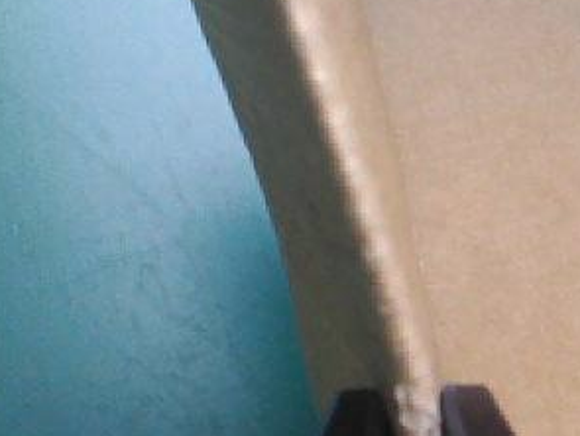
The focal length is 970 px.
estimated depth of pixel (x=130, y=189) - 354 millimetres
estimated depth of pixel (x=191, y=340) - 343 millimetres
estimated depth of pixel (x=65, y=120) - 358 millimetres
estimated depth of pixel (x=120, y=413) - 335 millimetres
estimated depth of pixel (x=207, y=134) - 361 millimetres
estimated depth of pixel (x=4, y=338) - 338 millimetres
